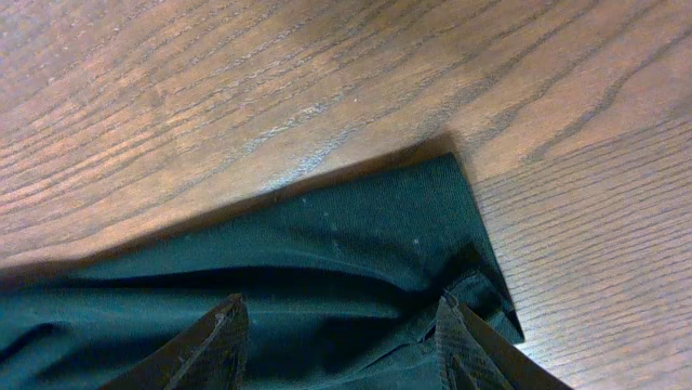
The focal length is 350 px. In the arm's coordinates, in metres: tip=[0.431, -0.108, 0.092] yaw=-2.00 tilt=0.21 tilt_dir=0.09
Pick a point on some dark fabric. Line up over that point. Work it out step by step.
Dark fabric: at (342, 260)
Spot straight below the gripper: (362, 214)
Gap right in the picture ≈ -0.011 m
Gap up in the picture ≈ -0.027 m
Picture right, in the arm's axes = (cos(yaw), sin(yaw)) = (cos(-2.00), sin(-2.00)) = (-0.416, -0.909)
Picture up, in the arm's axes = (-sin(yaw), cos(yaw)) = (0.909, -0.416)
Move = gap right × picture right + gap up × picture up = -0.011 × (-0.416, -0.909) + (-0.027) × (0.909, -0.416) = (-0.020, 0.021) m
New position = tip + move = (0.431, -0.108) + (-0.020, 0.021) = (0.411, -0.087) m
Length of the move = √((-0.020)² + 0.021²) = 0.029 m
Lined up before moving (within 0.02 m)? 0.029 ≥ 0.02, so no
